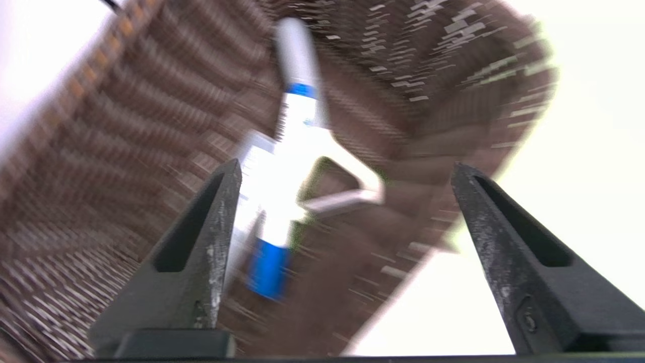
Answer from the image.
(1) depth of the spot at column 376, row 300
[millimetres]
Solution: I'd estimate 146 mm.
(2) camera to the spot at column 276, row 112 distance pls
[millimetres]
Solution: Approximately 257 mm.
(3) Find the depth of the spot at column 595, row 52. [millimetres]
Solution: Close to 237 mm.
(4) Using depth, how far is the spot at column 437, row 285 from the spot at column 505, row 180? [millimetres]
Solution: ~93 mm
